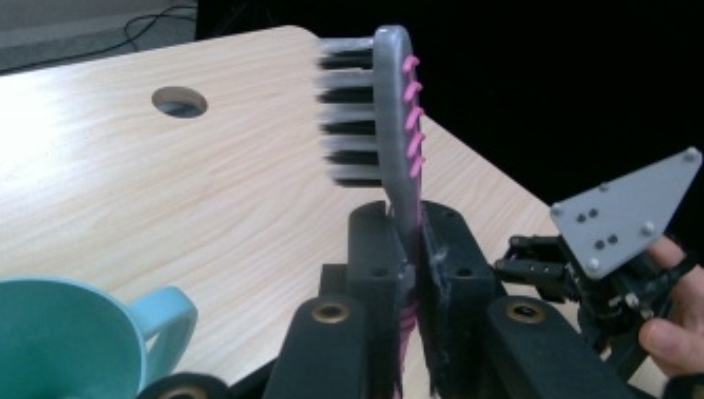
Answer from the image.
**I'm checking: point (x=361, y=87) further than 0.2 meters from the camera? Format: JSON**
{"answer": false}

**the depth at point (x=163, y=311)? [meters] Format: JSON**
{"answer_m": 0.193}

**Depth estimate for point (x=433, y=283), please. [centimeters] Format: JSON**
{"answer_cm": 8.1}

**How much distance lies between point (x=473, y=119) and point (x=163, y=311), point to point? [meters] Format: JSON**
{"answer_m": 0.939}

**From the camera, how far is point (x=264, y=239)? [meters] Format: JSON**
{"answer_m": 0.354}

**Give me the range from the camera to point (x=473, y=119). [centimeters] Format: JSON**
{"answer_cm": 103.3}

